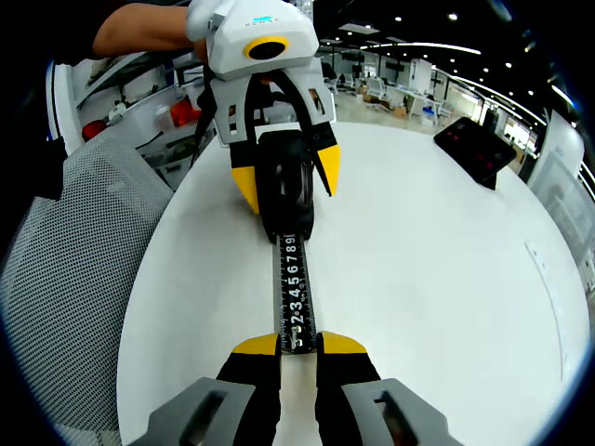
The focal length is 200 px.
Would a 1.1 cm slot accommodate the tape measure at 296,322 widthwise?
No
